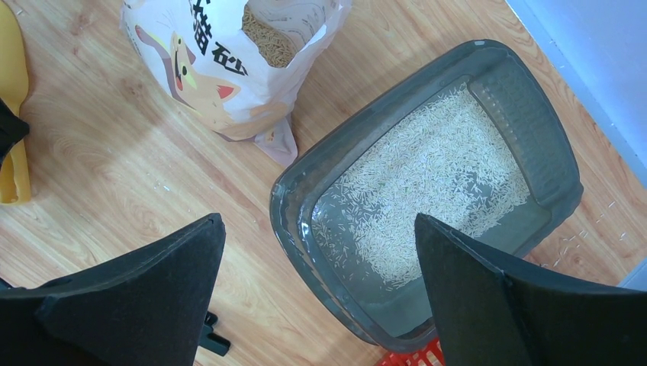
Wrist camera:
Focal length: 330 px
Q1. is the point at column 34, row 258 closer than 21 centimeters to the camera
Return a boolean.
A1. False

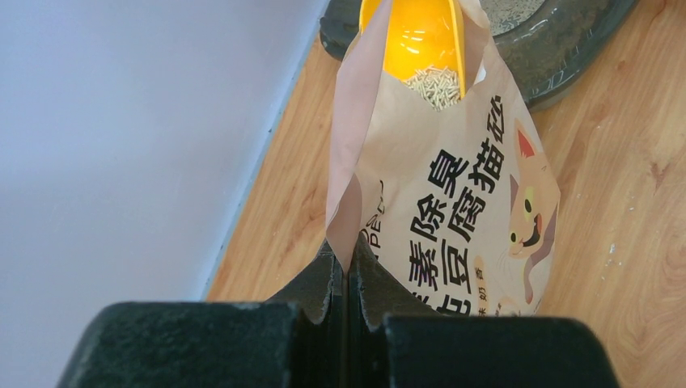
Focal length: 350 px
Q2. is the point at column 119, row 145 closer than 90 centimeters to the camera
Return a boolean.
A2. True

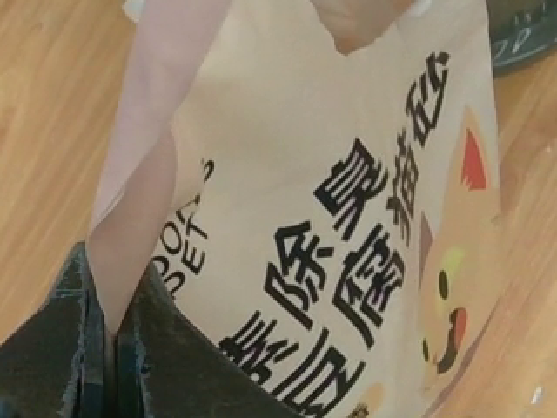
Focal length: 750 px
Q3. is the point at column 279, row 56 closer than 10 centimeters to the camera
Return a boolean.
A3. False

